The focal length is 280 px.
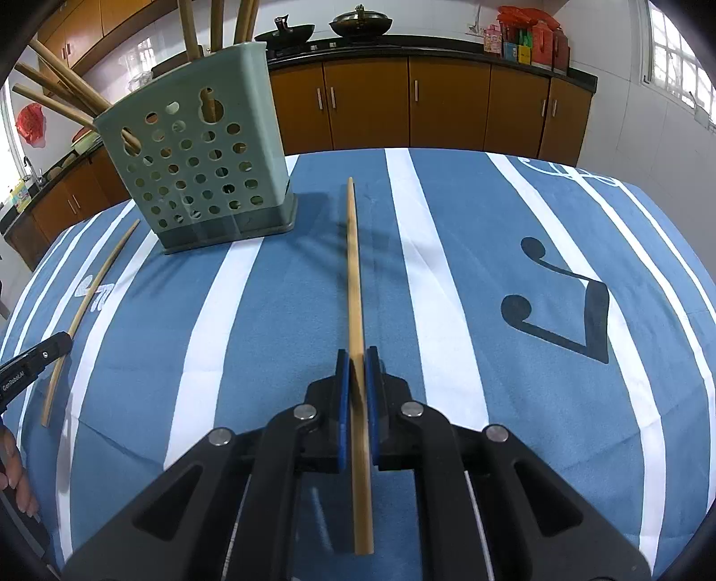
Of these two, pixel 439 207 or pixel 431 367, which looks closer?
pixel 431 367

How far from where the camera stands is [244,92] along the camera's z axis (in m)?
0.119

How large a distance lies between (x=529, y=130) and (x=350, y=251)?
1591mm

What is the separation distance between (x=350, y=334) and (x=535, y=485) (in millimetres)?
109

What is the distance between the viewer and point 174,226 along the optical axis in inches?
7.41

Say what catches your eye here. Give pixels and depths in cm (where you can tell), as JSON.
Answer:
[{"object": "black music note", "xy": [597, 322]}, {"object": "green perforated utensil holder", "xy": [201, 156], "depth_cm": 14.7}]

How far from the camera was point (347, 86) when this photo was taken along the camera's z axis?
0.981 m

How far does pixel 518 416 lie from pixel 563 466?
3.9cm

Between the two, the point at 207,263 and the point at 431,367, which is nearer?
the point at 431,367

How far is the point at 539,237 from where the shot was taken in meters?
0.186

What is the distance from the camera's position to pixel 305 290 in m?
0.165

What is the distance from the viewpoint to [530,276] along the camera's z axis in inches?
6.28

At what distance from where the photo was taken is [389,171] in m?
0.260

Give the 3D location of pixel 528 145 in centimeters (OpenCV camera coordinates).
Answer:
(97.4, -83.5, 117.5)

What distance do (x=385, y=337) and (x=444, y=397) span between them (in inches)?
1.71

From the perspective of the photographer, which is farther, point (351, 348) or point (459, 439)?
point (351, 348)

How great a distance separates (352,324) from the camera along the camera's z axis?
0.142 metres

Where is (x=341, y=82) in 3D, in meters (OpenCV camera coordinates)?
(-0.068, -0.932, 0.967)
